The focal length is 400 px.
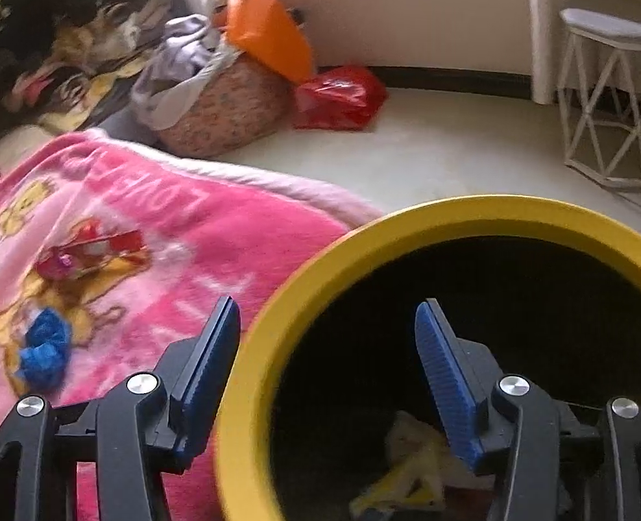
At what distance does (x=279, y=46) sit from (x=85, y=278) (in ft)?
4.29

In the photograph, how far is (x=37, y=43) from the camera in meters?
1.20

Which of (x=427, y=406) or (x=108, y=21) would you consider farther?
(x=108, y=21)

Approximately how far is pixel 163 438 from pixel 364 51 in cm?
166.4

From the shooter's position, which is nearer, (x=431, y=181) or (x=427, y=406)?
(x=427, y=406)

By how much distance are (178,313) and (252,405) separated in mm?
125

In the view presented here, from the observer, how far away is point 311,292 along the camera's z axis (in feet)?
0.79

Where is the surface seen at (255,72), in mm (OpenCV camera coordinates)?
(-254, -709, 1384)

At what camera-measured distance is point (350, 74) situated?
4.727ft

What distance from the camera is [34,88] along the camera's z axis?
129.2 cm

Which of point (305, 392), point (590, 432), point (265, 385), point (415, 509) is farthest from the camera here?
point (415, 509)

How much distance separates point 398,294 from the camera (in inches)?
10.57

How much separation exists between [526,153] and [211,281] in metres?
1.07

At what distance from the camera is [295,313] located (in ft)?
0.77

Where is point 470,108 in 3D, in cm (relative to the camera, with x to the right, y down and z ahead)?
(54.4, -53.7, 128.2)

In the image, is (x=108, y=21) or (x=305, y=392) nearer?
(x=305, y=392)

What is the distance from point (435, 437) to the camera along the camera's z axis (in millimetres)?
338

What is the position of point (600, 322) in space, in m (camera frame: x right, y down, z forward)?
(0.187, 0.048, 0.218)

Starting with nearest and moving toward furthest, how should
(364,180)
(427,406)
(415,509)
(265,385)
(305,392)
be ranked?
(265,385)
(305,392)
(415,509)
(427,406)
(364,180)

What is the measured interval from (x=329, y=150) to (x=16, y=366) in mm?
1202

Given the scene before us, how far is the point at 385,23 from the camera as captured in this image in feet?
4.28

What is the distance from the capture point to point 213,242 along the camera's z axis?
0.34 meters

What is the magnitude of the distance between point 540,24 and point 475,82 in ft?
1.68
